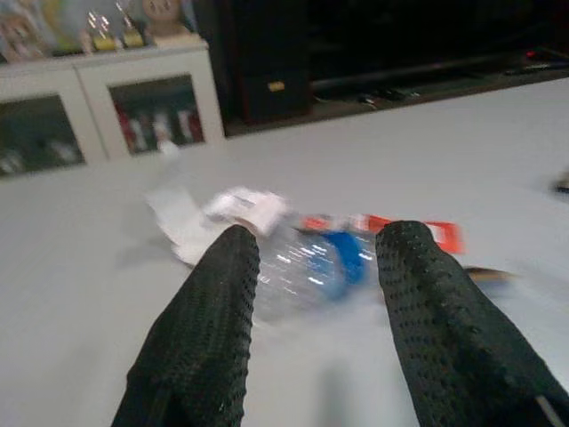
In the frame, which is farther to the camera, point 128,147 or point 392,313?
point 128,147

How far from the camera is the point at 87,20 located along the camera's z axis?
114.4cm

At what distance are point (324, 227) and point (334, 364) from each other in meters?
0.178

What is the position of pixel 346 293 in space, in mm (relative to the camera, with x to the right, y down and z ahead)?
(49, 65, 295)

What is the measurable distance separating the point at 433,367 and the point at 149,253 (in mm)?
366

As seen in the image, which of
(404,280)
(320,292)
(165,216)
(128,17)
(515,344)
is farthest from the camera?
(128,17)

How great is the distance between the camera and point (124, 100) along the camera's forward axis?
1.054 m

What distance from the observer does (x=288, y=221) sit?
424 millimetres

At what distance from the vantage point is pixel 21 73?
3.033 feet

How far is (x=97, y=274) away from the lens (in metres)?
0.363

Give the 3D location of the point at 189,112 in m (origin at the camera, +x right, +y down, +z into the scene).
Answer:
(-0.301, -0.315, 1.136)

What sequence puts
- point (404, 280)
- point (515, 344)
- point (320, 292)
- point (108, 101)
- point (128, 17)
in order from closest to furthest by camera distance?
point (515, 344) → point (404, 280) → point (320, 292) → point (108, 101) → point (128, 17)

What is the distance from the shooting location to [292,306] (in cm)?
29.1

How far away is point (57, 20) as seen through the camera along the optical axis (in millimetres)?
1110

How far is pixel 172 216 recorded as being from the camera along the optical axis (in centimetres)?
38.2

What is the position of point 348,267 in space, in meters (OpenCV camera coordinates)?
(0.046, 0.040, 0.265)

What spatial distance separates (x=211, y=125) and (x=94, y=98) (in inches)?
12.80

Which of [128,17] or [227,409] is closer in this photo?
[227,409]

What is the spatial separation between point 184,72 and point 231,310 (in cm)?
109.4

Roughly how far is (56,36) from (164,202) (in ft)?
3.562

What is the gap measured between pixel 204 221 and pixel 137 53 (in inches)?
31.80

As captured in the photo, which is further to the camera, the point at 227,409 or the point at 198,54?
the point at 198,54

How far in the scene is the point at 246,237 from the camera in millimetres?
92
